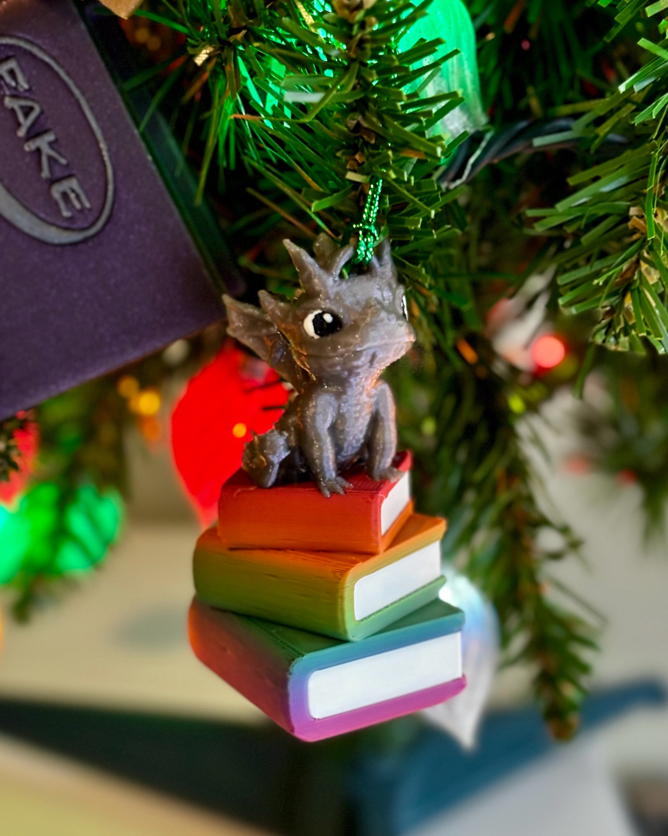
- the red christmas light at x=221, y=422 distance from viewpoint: 27.0 centimeters
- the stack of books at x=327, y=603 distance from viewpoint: 21.5 centimeters
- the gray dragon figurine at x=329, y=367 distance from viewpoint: 20.9 centimeters
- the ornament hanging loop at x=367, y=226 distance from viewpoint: 20.1 centimeters
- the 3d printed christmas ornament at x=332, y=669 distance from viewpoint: 21.8 centimeters
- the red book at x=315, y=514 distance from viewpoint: 22.0 centimeters
